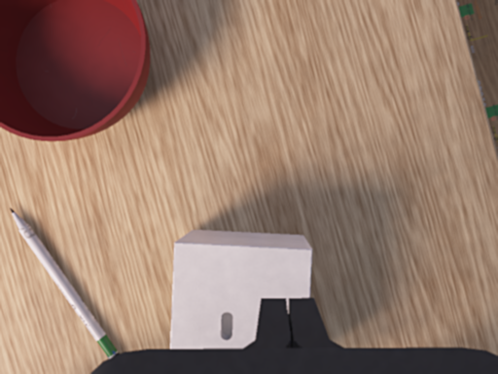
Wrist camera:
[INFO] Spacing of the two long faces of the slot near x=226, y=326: 0.7 centimetres
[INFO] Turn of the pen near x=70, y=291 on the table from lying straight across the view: 55°
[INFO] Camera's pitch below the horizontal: 87°
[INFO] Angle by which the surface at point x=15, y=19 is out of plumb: 17°
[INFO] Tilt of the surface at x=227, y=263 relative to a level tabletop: 0°
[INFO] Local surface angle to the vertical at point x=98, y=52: 90°
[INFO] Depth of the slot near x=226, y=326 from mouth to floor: 0.8 centimetres
